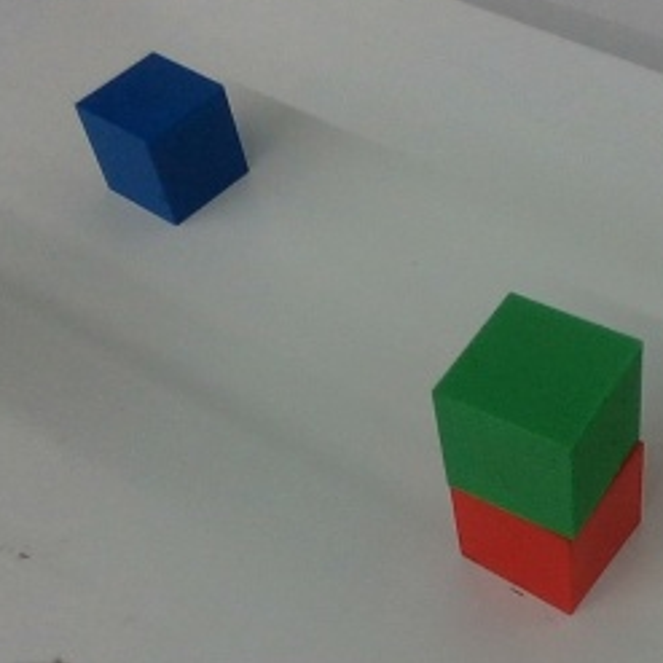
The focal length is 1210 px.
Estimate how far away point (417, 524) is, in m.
0.485
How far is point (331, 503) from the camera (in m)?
0.495
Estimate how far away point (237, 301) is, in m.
0.569
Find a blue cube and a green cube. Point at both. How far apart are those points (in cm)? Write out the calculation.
Blue cube: at (157, 116), depth ~ 56.1 cm
Green cube: at (538, 393), depth ~ 38.2 cm
Gap in the image plane ~ 21.5 cm
Depth gap = 56.1 - 38.2 = 17.9 cm
Straight-line distance = sqrt(gap in the image plane**2 + depth gap**2) = sqrt(21.5**2 + 17.9**2) = 28.0 cm
